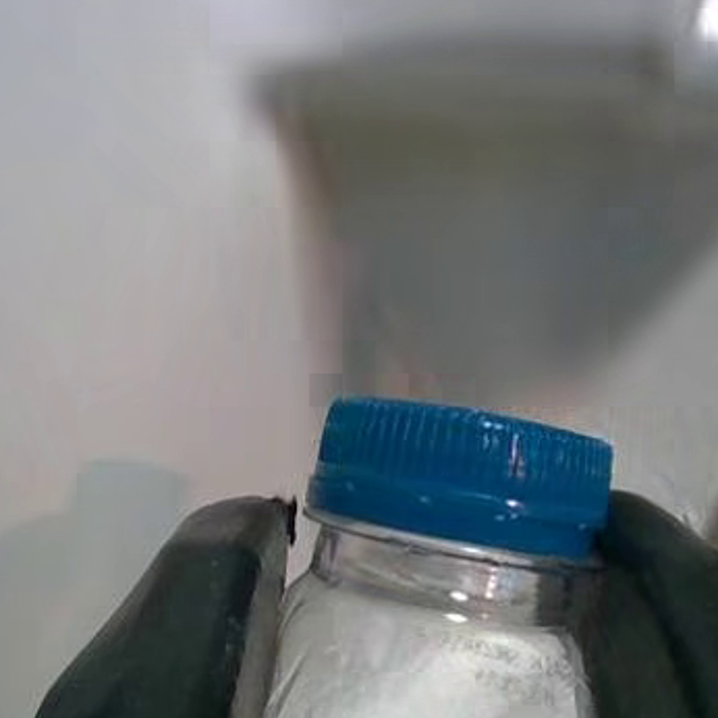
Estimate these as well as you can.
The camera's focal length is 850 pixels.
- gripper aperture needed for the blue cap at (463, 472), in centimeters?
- About 1.3 centimetres, judging by the image.
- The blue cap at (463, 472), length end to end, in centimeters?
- 3.0 centimetres, roughly.
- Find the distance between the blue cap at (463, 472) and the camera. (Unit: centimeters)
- About 8.1 centimetres from the camera.
